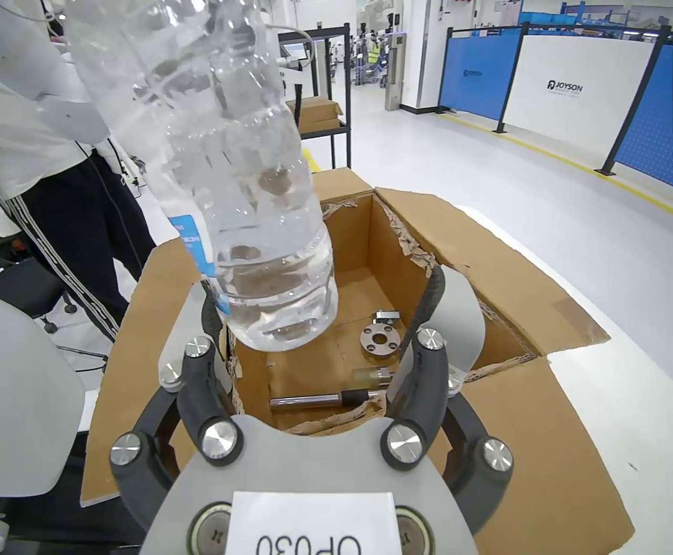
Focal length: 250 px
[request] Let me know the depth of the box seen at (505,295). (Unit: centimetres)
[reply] I'd say 22.6 centimetres.
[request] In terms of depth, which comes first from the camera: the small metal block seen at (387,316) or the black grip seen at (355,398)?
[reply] Should be the black grip.
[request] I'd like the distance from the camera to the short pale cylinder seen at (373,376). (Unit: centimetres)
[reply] 32.2 centimetres or so.
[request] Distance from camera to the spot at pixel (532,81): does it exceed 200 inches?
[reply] no
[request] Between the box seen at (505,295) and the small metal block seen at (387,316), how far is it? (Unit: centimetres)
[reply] Roughly 17.7 centimetres.
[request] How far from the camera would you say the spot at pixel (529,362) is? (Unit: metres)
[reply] The camera is 0.175 metres from the spot at pixel (529,362).
